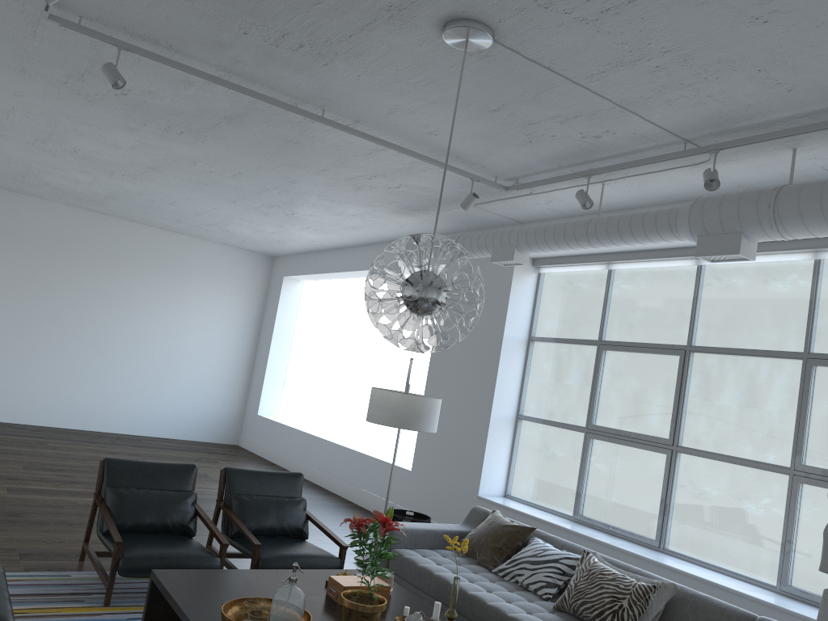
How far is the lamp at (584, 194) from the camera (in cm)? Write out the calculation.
Endpoints: (588, 177), (591, 207)
Physical span ≈ 20.7 cm
Span in the image = √((591 - 588)² + (207 - 177)²) = 30 px
Focal length ≈ 720 px
Distance from the camera = focal length × physical span / span in the image = 720 × 20.7 / 30 = 496.8 cm
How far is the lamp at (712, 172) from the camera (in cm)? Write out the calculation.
Endpoints: (714, 152), (715, 190)
Physical span ≈ 22.0 cm
Span in the image = √((715 - 714)² + (190 - 152)²) = 38 px
Distance from the camera = focal length × physical span / span in the image = 720 × 22.0 / 38 = 416.8 cm
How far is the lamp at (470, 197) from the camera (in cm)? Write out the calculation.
Endpoints: (474, 180), (461, 207)
Physical span ≈ 23.1 cm
Span in the image = √((474 - 461)² + (207 - 180)²) = 30 px
Distance from the camera = focal length × physical span / span in the image = 720 × 23.1 / 30 = 554.4 cm
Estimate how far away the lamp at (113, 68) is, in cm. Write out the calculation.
Endpoints: (118, 47), (124, 87)
Physical span ≈ 23.1 cm
Span in the image = √((124 - 118)² + (87 - 47)²) = 40 px
Distance from the camera = focal length × physical span / span in the image = 720 × 23.1 / 40 = 415.8 cm
